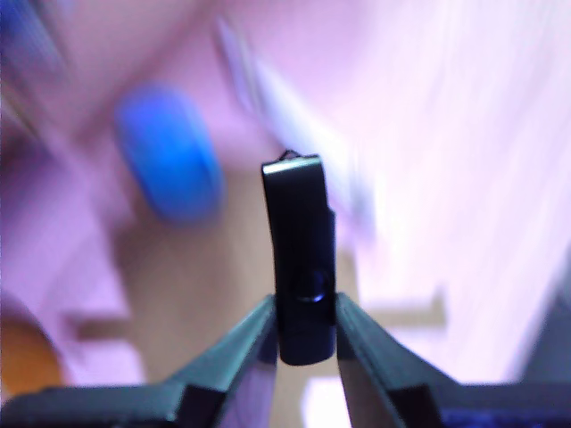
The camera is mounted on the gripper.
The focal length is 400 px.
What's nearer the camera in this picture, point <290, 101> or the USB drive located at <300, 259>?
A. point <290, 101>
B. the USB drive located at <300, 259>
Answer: B
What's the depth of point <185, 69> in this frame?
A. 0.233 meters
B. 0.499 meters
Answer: A
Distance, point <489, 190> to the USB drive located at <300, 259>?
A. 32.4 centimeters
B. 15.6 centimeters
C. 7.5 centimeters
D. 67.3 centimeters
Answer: B
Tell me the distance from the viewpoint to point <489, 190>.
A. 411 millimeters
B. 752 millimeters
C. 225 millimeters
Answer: C
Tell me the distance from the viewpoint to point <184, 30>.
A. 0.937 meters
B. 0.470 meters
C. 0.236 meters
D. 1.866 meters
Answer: C
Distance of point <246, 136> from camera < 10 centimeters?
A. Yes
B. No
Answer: B
